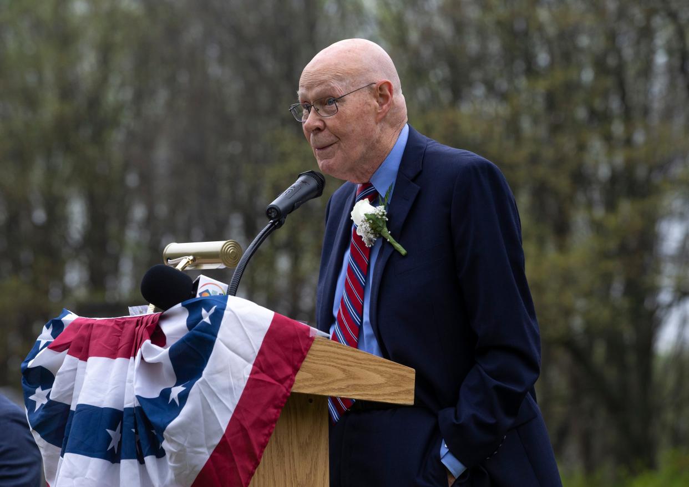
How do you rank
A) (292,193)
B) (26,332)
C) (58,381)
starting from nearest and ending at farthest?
(58,381) < (292,193) < (26,332)

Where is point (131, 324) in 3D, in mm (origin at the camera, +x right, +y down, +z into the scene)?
(-520, 197, 4285)

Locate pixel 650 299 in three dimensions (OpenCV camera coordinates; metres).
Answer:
(3.87, 0.71, 22.16)

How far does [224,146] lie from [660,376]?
9.43 m

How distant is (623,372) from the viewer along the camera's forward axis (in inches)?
923

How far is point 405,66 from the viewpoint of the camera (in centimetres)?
2458

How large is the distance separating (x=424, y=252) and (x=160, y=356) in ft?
3.88

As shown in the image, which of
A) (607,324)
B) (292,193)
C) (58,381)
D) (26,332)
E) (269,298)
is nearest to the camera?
(58,381)

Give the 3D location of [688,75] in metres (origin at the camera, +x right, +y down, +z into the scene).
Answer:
(4.30, -2.10, 21.91)

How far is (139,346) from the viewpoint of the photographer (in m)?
4.18

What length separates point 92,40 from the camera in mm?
32719

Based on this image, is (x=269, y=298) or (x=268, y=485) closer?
(x=268, y=485)

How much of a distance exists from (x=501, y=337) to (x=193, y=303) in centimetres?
103

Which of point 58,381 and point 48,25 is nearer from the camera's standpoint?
point 58,381

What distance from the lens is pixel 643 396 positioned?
23.4 m

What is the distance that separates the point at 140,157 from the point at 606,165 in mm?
12024

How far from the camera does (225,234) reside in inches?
1142

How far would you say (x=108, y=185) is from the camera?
32.1m

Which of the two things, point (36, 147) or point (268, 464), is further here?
point (36, 147)

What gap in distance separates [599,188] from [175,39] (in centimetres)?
1102

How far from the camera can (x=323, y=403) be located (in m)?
4.61

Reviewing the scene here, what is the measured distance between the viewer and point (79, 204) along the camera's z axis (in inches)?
1299

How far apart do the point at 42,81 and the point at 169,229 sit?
4289mm
